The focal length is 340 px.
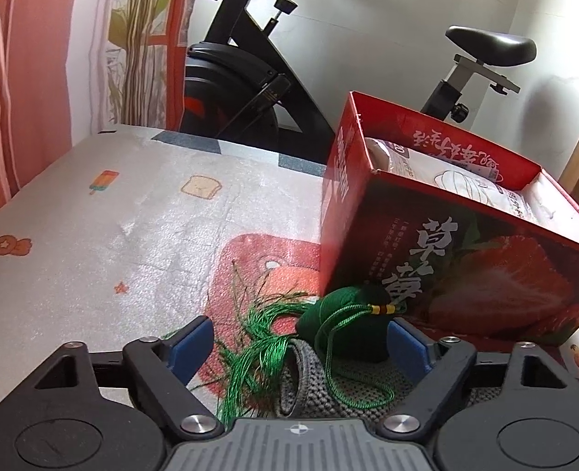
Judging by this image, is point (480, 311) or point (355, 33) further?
point (355, 33)

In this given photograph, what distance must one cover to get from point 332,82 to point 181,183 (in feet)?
2.83

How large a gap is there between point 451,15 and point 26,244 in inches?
48.47

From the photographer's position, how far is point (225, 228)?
340 millimetres

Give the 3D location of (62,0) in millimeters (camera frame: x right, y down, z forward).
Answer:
(-257, -263, 254)

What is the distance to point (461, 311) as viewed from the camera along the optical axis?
0.27 metres

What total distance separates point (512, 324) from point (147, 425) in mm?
334

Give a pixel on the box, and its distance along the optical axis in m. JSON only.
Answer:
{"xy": [467, 262], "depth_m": 0.239}

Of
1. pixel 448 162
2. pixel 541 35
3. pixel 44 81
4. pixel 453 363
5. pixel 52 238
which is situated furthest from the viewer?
pixel 541 35

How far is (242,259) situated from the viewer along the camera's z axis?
31.2 centimetres

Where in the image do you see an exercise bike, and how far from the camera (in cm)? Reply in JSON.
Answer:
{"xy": [259, 82], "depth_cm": 80.1}

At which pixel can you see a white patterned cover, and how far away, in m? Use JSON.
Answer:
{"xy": [98, 252], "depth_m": 0.271}

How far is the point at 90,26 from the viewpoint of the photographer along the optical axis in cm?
33.3

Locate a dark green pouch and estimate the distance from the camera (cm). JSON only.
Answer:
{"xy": [349, 330], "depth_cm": 21.0}

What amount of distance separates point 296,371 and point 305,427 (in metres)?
0.15

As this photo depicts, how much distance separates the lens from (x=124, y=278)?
0.26m

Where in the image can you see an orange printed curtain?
(6, 67)

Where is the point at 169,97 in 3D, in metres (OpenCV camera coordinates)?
(-0.253, -0.287, 0.651)

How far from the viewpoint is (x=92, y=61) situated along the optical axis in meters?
0.38

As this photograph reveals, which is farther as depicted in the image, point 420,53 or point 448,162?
point 420,53

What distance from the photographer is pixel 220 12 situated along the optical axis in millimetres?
713

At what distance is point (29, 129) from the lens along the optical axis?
0.30 meters
